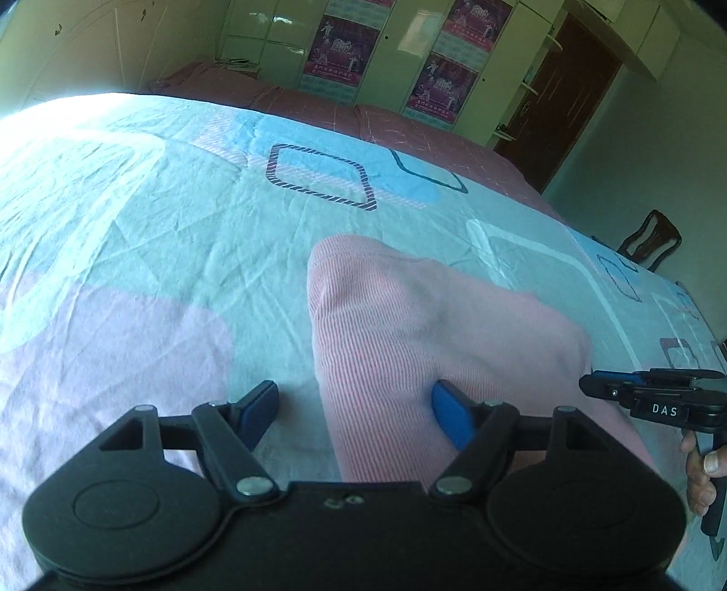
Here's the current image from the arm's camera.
estimated depth of the point at 306,404 ... 14.3 centimetres
distance camera to the door near 559,91 ... 208.2 centimetres
measured depth of the point at 256,374 ... 14.3 centimetres
depth margin the small pink striped garment near 410,327 over the point at 349,414 ... 3.3 centimetres
depth at the bed sheet near 158,217 ... 18.1 centimetres
sensor-to-point at 403,195 distance ... 32.4 centimetres
the point at 292,253 range from camera ... 20.6 centimetres
